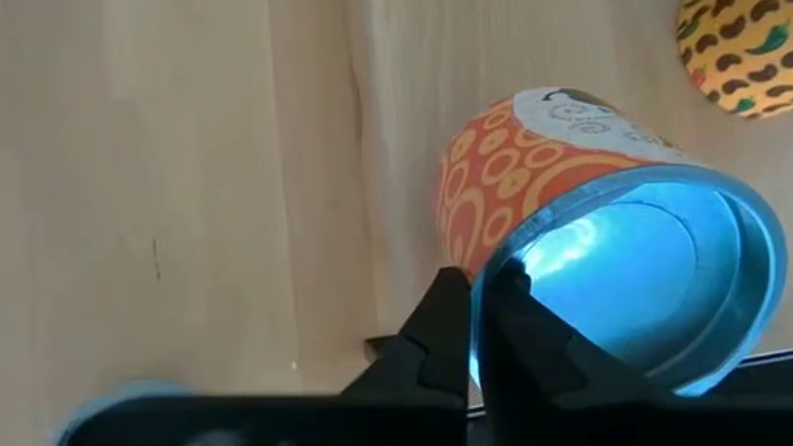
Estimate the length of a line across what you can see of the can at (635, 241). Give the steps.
Actual span ≈ 7.3 cm
Edges: (436, 225), (785, 254)
Span in the image = √((785 − 436)² + (254 − 225)²) = 350 px
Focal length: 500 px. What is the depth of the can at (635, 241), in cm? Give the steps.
Distance from the camera = focal length × actual span ÷ span in the image = 500 × 7.3 ÷ 350 = 10.4 cm
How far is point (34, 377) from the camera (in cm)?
26.5
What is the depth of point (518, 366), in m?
0.070
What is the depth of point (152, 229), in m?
0.285
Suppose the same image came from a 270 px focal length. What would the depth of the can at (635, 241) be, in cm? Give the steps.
Distance from the camera = focal length × actual span ÷ span in the image = 270 × 7.3 ÷ 350 = 5.6 cm
